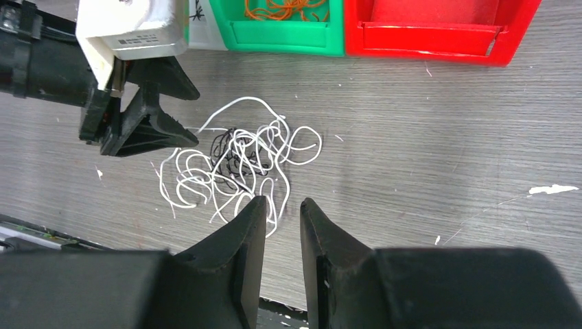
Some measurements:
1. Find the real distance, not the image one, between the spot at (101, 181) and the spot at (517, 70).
about 483 mm
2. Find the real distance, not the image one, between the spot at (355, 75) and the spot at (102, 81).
about 206 mm
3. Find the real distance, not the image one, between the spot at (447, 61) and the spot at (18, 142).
about 623 mm
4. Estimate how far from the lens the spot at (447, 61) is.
about 227 mm
